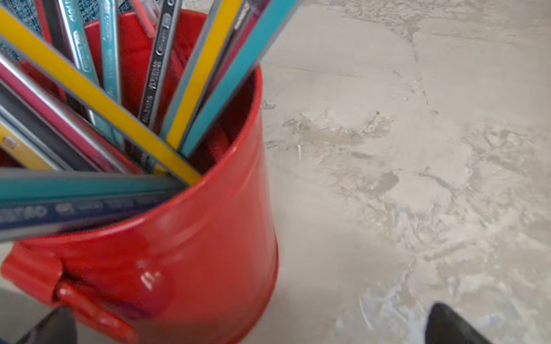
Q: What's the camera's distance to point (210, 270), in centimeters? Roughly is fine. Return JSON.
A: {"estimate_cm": 11}
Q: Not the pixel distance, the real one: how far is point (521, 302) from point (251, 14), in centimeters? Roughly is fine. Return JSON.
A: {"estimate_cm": 17}
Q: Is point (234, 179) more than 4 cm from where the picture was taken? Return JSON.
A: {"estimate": true}
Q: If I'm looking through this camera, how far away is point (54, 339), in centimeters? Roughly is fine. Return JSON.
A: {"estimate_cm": 8}
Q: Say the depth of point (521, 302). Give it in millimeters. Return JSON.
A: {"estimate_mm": 178}
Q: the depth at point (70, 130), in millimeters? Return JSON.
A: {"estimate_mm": 99}
